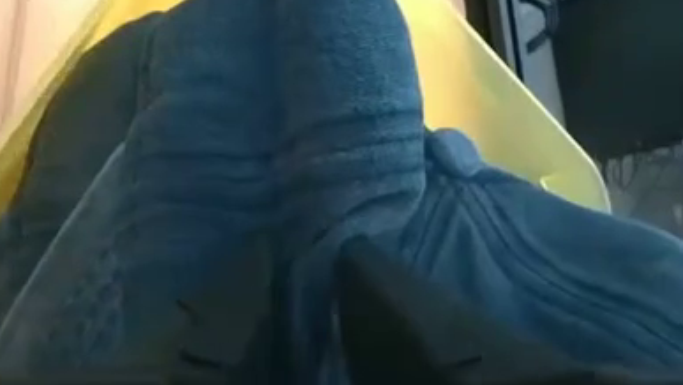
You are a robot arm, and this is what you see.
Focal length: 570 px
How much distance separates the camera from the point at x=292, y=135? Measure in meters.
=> 0.105m
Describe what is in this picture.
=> A close-up of soft blue fabric with folds and seams, lying in or over a yellow container, with dark gripper parts at the bottom edge.
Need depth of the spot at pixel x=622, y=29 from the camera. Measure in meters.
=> 2.191m
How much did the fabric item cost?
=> The photo can't tell that.
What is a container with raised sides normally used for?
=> It is used for holding or carrying things.
